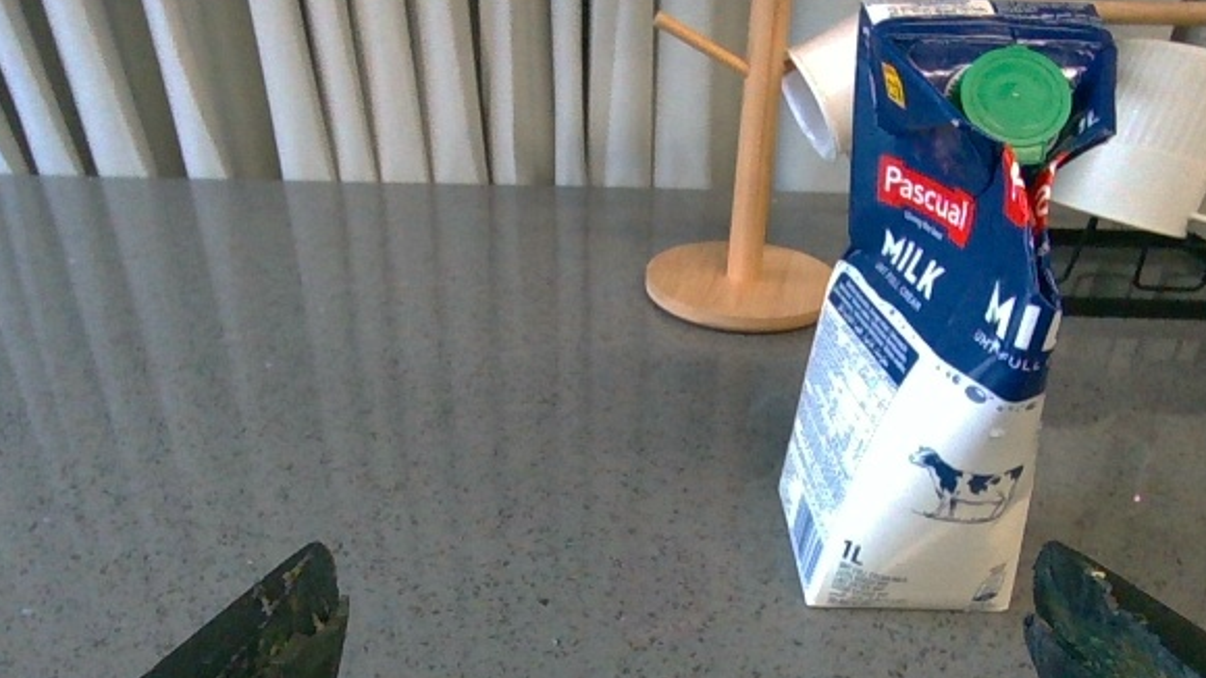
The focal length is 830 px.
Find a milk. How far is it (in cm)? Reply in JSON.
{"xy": [940, 329], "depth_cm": 24.3}
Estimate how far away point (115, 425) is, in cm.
39.6
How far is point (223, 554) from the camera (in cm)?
31.8
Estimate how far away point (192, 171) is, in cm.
76.6
